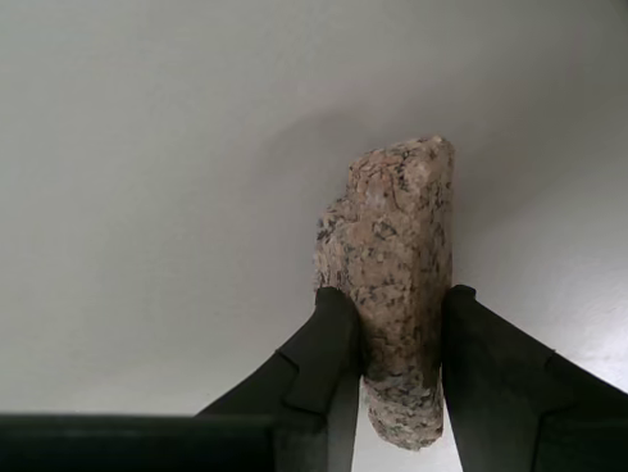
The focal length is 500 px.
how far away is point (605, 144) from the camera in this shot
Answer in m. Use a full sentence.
Point (605, 144) is at a depth of 0.128 meters.

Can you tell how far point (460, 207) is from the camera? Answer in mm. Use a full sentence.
From the viewpoint of this photo, point (460, 207) is 132 millimeters away.

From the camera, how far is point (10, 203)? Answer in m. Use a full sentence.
The estimated depth of point (10, 203) from the camera is 0.137 meters.

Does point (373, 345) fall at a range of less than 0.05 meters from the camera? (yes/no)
No

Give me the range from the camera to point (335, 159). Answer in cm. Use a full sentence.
The distance from the camera to point (335, 159) is 13.2 centimeters.

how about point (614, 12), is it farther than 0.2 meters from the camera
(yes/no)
No

